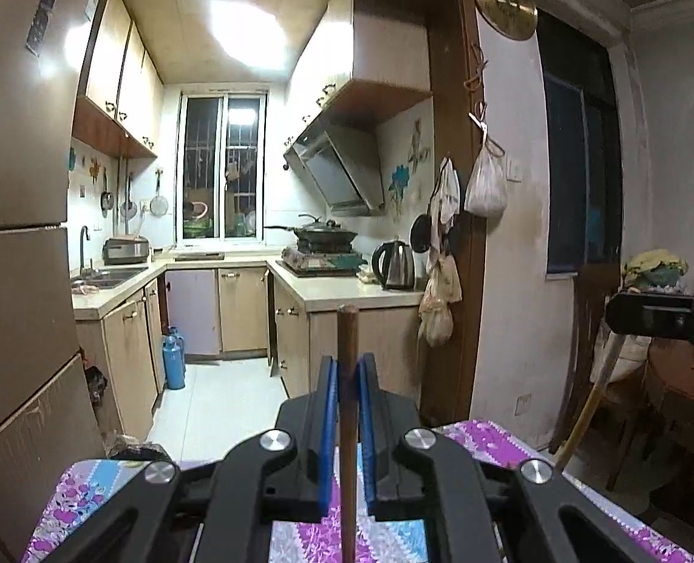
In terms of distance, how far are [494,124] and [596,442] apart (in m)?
1.628

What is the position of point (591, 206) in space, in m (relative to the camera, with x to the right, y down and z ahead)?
(1.256, -0.384, 1.596)

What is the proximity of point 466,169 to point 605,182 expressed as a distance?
1063mm

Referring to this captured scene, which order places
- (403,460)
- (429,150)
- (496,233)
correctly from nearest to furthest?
(403,460) → (496,233) → (429,150)

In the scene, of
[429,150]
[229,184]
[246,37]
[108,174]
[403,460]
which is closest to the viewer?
[403,460]

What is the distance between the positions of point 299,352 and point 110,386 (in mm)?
839

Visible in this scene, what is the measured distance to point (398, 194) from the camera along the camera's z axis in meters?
1.882

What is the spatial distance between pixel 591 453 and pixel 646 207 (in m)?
1.420

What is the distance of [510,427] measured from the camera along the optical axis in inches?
58.24

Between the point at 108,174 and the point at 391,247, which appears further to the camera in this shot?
the point at 108,174

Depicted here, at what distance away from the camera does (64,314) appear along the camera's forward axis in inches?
29.26

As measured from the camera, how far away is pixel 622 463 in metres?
1.134

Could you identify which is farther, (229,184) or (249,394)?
(229,184)

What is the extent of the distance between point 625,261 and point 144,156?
139.91 inches

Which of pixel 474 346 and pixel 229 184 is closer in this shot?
pixel 474 346

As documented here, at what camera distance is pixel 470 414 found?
4.514 ft

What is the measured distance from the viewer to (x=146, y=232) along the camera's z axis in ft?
9.250

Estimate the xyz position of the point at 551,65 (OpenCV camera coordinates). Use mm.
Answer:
(987, -1045, 1382)

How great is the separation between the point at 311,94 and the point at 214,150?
1446mm

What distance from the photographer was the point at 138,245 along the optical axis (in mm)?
2495

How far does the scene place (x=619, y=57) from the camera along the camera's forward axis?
59.13 inches

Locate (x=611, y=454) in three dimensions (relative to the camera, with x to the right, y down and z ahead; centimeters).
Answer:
(131.4, 86.8, 136.3)

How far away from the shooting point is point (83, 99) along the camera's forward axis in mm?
1173
